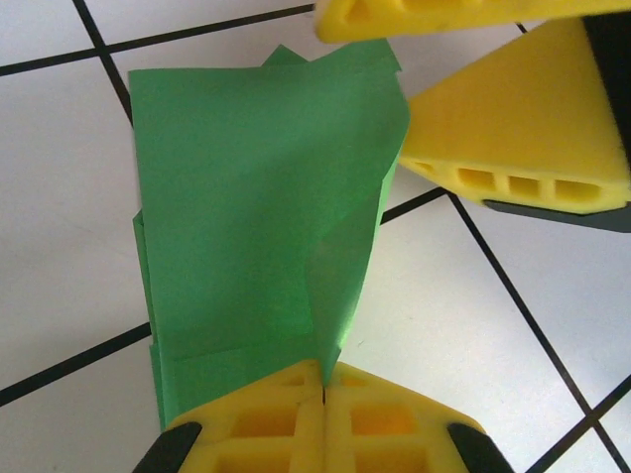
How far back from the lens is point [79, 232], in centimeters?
approx. 12.0 cm
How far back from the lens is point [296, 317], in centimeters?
approx. 12.2 cm
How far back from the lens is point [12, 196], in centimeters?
approx. 11.8 cm
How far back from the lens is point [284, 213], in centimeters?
approx. 13.4 cm
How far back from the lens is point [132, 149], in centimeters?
approx. 13.3 cm
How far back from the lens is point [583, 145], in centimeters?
approx. 9.0 cm
